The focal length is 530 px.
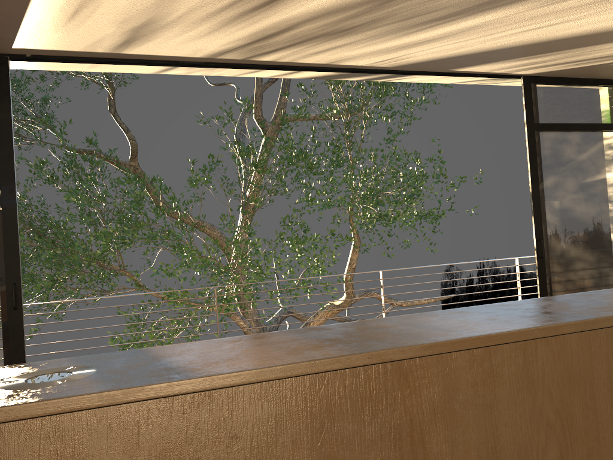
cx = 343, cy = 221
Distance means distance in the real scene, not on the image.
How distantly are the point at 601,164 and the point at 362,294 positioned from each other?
7.95 m

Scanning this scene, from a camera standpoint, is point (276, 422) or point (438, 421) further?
point (438, 421)

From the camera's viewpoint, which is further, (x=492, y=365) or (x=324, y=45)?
(x=324, y=45)

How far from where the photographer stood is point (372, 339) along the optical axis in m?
0.97

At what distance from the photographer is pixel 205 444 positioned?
78 cm

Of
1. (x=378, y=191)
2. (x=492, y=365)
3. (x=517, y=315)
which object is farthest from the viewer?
(x=378, y=191)

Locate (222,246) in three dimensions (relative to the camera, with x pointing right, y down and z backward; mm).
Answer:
(-2925, 592, -12838)

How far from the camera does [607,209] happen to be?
5.02 m

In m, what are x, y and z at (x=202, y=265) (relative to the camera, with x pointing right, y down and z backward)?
(-1.84, 0.57, -6.92)

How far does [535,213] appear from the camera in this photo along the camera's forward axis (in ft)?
15.6

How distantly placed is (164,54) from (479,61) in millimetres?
2297

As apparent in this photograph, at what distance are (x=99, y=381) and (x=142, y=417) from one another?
0.10 meters

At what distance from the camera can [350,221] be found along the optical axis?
10.0 m

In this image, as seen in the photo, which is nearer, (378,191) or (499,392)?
(499,392)

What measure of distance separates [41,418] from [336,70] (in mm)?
3861

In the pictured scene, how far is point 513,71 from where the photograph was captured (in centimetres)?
453

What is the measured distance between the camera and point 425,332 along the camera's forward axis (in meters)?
1.00

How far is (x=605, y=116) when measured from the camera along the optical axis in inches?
199

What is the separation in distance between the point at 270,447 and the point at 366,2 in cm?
210

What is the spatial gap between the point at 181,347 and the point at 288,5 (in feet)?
6.23

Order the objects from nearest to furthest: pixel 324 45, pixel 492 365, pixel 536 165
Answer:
pixel 492 365
pixel 324 45
pixel 536 165

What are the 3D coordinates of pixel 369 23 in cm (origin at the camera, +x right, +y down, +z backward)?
(14, -105, -281)

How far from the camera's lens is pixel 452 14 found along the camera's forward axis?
2652 mm
